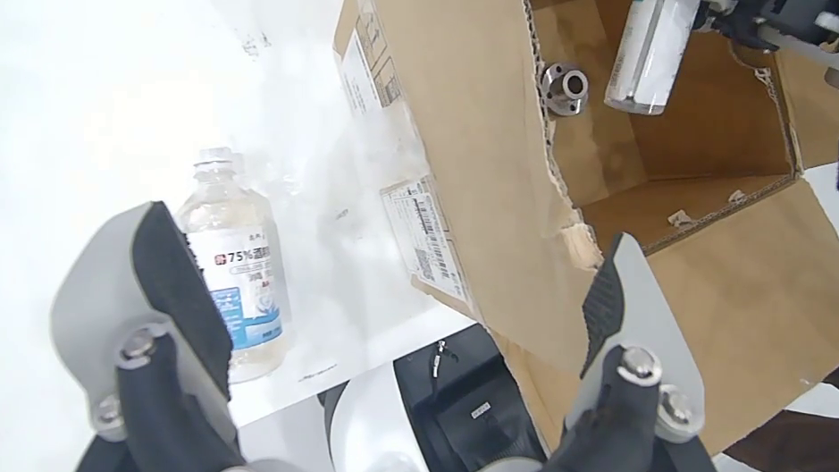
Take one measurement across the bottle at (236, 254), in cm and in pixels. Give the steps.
Actual size ≈ 18.0 cm
Edge pixels: (203, 150), (274, 369)
Size in pixels = √((274 − 203)² + (369 − 150)²) = 230 px
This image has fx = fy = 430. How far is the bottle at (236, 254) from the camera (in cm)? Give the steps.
Depth = focal length × actual size / size in pixels = 430 × 18.0 / 230 = 33.7 cm
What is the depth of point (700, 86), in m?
0.38
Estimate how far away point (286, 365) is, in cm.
38.2
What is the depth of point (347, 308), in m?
0.40
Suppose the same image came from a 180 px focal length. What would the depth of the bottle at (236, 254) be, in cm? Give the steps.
Depth = focal length × actual size / size in pixels = 180 × 18.0 / 230 = 14.1 cm
